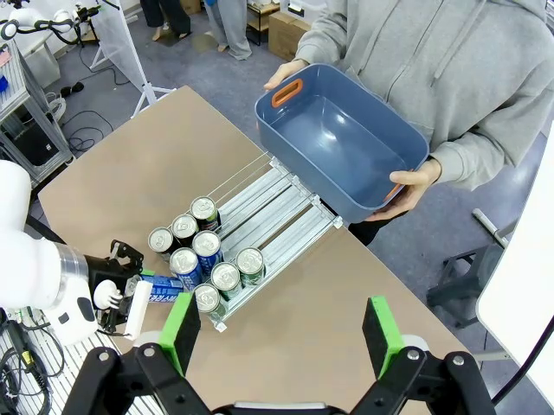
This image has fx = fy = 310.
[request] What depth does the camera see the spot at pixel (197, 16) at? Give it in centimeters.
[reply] 252.8
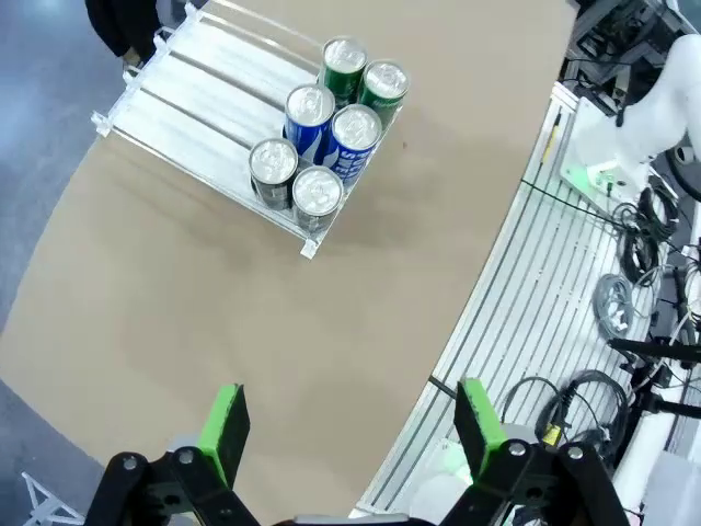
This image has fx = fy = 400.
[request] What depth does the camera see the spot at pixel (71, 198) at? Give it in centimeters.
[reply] 46.9
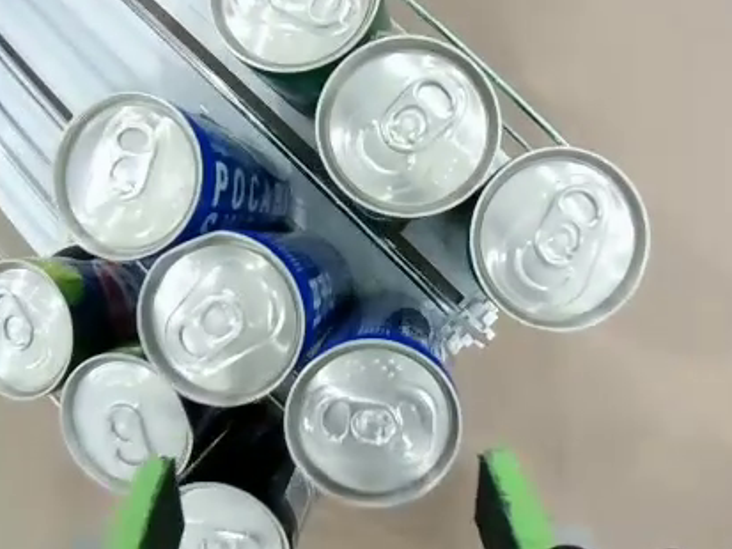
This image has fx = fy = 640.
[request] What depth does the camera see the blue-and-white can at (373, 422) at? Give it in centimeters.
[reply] 18.2
